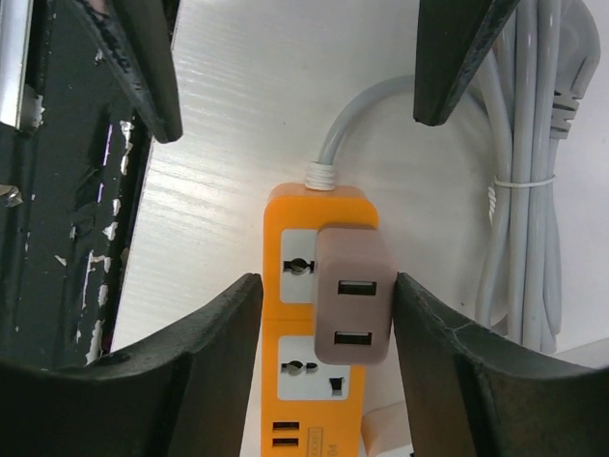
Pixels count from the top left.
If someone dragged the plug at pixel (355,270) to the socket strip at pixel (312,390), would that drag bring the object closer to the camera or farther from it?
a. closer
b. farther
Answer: b
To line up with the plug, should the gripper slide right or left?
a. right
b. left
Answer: a
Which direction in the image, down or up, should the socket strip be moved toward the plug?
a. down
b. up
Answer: b
